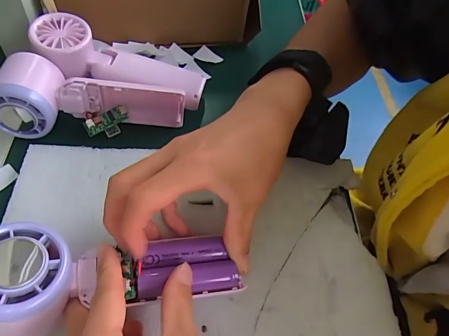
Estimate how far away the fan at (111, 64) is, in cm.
34.2
